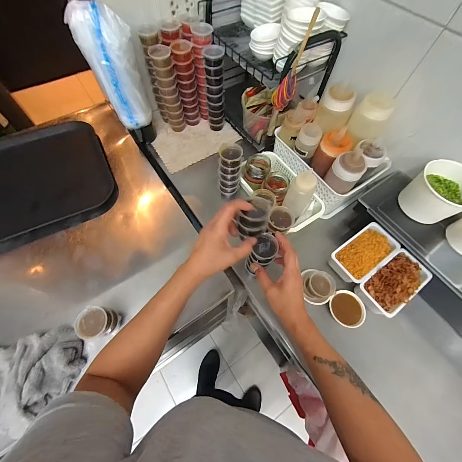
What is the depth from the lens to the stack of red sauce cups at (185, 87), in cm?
62.1
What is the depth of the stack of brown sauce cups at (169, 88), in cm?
60.7
